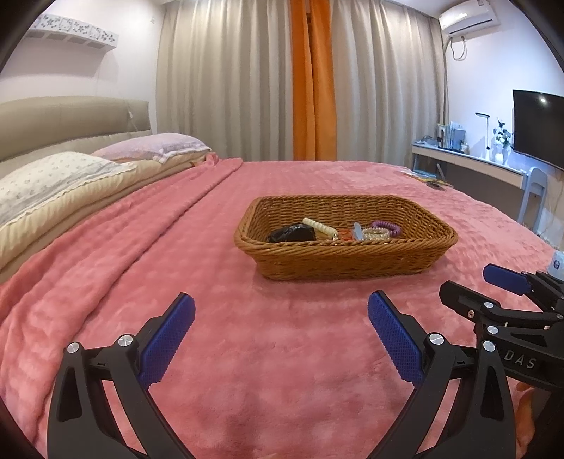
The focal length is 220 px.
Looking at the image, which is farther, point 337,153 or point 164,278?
point 337,153

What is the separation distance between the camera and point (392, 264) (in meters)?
0.24

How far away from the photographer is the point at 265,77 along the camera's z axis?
162.7cm

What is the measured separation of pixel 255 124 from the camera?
181.0 cm

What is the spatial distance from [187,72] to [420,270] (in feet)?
7.84

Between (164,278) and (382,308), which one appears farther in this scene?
(164,278)

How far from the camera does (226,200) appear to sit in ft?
1.86

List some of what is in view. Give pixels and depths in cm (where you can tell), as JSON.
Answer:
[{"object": "desk", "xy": [469, 162]}, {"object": "pink blanket", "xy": [247, 353], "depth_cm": 16.3}, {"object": "brown wicker basket", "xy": [338, 263], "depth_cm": 23.4}]

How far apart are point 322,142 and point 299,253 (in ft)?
6.36

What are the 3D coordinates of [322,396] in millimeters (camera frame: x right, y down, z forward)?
(30, 118, 123)

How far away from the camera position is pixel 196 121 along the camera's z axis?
5.923 feet

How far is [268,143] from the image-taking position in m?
1.90

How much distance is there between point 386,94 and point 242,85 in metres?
1.42

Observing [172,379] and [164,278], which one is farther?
[164,278]

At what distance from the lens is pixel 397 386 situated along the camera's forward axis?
119 millimetres

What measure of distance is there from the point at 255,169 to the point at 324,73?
4.596 ft

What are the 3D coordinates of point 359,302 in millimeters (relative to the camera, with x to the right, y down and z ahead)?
(84, 74, 217)

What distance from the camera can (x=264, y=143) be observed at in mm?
1900
